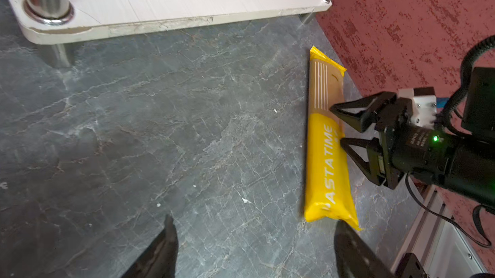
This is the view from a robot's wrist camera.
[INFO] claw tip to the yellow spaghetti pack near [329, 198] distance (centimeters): 23.1
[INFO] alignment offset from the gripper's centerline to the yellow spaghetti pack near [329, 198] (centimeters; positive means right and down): [9.8, 14.6]
